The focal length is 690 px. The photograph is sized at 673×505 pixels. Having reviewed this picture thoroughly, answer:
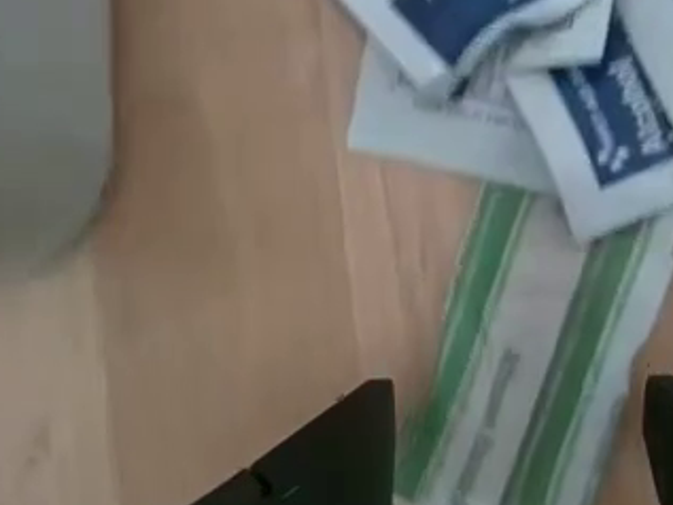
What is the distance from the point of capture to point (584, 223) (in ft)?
0.336

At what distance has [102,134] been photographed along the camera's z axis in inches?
4.99

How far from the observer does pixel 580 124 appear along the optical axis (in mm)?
104

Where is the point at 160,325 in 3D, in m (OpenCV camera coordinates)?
(-0.030, 0.013, 0.128)

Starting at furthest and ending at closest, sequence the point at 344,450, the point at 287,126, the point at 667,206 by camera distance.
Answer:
the point at 287,126, the point at 667,206, the point at 344,450

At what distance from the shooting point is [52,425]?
0.133 meters

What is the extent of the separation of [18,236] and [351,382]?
64 millimetres

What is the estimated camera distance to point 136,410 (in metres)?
0.128

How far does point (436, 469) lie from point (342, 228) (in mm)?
43

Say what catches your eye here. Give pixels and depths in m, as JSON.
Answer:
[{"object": "green-striped packet", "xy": [542, 391], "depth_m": 0.106}]

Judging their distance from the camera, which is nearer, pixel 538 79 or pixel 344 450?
pixel 344 450

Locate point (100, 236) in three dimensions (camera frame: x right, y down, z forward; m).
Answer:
(-0.042, -0.003, 0.133)

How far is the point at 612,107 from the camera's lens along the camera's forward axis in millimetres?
103

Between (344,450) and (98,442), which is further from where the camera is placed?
(98,442)

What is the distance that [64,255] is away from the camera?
13.5cm

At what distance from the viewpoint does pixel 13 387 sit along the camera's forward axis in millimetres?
136

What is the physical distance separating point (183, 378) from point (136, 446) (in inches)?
0.59

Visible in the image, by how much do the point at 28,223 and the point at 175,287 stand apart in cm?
2.6
